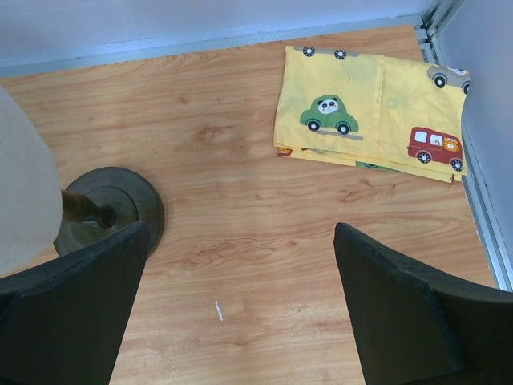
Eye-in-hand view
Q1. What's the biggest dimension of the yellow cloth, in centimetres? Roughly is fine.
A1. 28

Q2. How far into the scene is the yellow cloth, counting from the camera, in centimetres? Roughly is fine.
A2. 48

